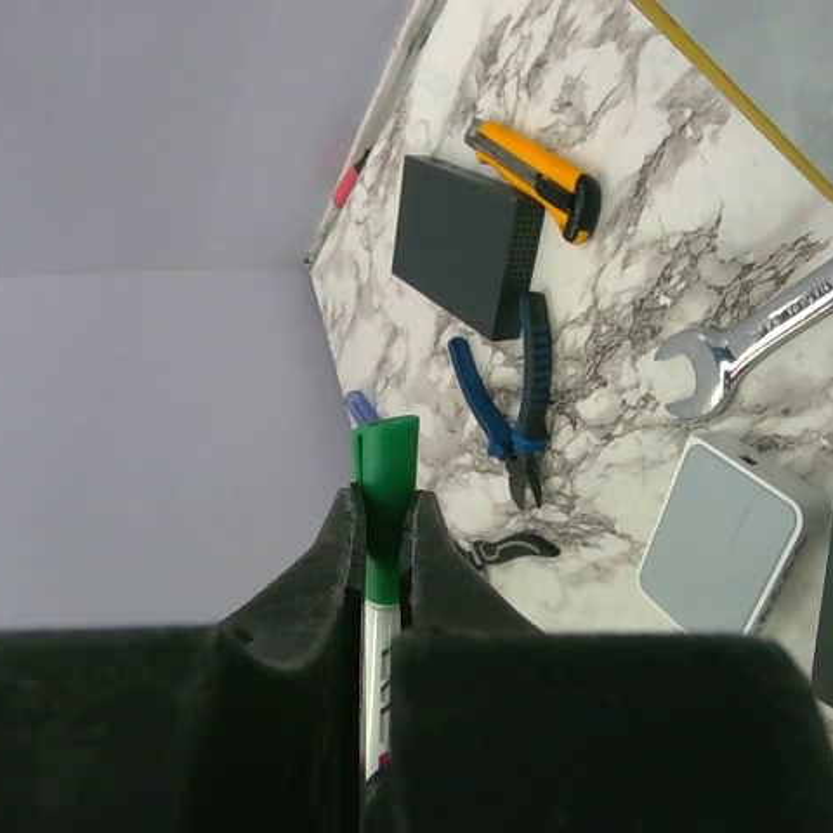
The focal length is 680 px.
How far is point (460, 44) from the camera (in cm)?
50.7
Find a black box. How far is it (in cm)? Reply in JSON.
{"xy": [467, 229], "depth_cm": 48.7}
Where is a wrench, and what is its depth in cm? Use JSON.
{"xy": [722, 354], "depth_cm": 33.8}
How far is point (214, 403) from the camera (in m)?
0.776
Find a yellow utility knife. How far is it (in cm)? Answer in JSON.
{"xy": [537, 172], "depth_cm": 42.8}
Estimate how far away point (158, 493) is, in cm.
71.5
